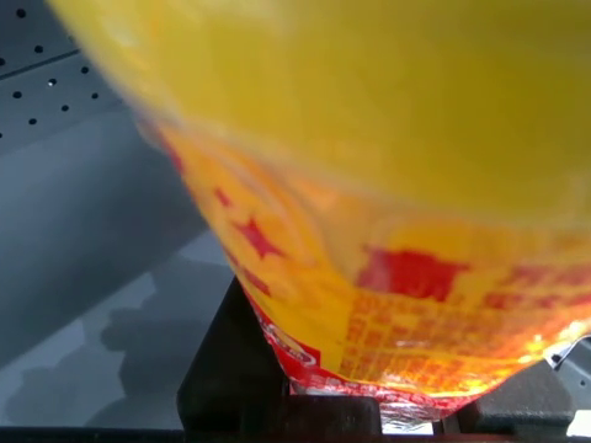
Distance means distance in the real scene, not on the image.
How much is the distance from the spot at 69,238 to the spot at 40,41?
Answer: approx. 137 millimetres
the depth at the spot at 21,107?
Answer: approx. 296 millimetres
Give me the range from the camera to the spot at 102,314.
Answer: approx. 248 millimetres
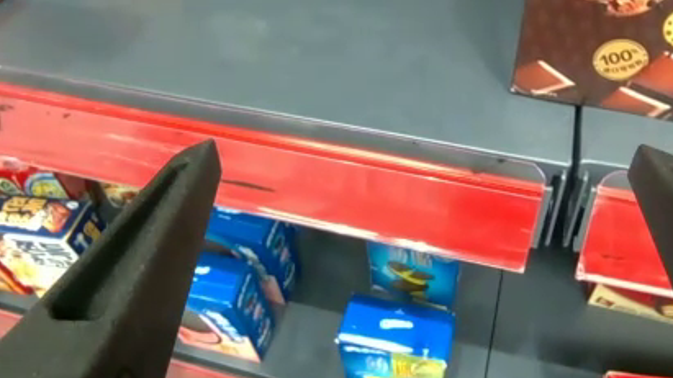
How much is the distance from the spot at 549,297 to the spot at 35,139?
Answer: approx. 537 millimetres
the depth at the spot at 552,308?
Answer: approx. 600 millimetres
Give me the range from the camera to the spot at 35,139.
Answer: approx. 284 millimetres
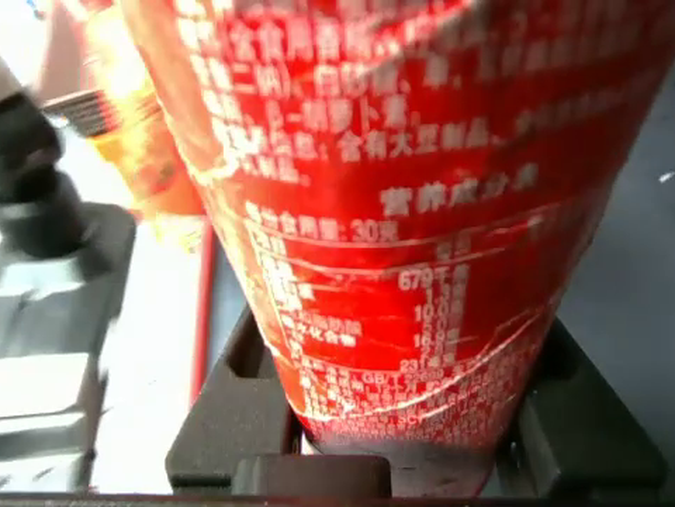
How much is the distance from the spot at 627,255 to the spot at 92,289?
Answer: approx. 466 millimetres
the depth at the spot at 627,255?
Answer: approx. 280 millimetres
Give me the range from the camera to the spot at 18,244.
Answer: approx. 467 millimetres
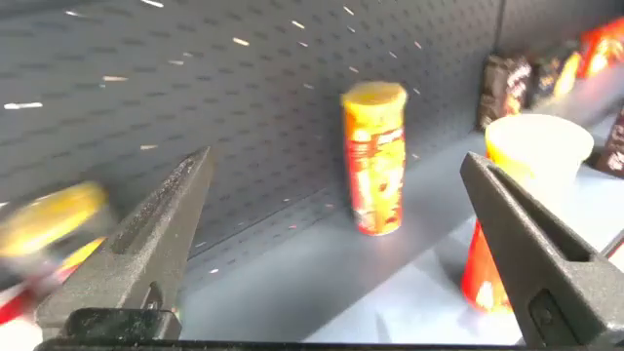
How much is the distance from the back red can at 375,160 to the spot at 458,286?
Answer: approx. 185 millimetres
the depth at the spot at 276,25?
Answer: approx. 352 millimetres
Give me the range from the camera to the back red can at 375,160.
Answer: approx. 395 millimetres
